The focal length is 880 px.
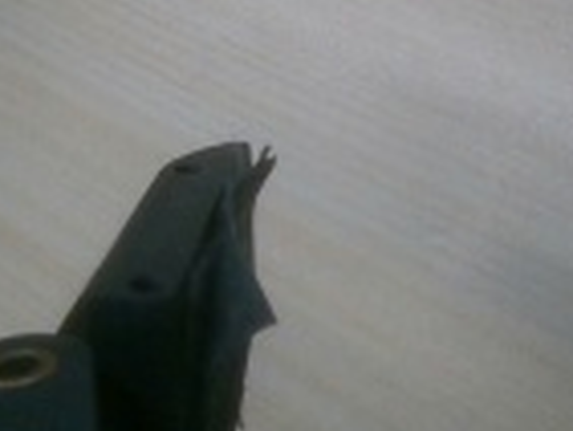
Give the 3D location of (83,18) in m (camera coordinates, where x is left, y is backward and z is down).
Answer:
(0.040, -0.177, -0.039)

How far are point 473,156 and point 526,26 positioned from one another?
24mm

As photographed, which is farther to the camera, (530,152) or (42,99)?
(42,99)

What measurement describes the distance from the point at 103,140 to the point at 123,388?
100 millimetres

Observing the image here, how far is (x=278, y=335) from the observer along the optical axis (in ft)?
0.49

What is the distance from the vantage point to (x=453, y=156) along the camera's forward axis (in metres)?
0.14

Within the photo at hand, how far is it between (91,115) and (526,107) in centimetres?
8.2

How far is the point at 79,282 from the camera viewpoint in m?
0.16

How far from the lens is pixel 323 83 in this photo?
15.5 cm

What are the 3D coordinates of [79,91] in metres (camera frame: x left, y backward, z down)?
(0.040, -0.173, -0.024)

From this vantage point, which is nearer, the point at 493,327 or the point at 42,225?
the point at 493,327

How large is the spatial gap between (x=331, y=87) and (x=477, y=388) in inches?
2.24

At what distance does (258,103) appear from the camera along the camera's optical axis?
159mm

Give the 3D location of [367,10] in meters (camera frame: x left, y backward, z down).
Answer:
(-0.015, -0.156, -0.037)

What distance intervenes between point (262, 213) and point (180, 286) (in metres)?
0.08

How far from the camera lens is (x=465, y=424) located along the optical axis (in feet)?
0.44

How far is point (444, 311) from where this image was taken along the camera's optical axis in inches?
5.49

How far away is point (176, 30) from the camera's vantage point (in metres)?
0.17

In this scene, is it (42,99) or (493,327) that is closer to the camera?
(493,327)

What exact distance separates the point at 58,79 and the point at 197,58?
30mm

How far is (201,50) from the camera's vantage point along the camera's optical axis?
0.17 meters
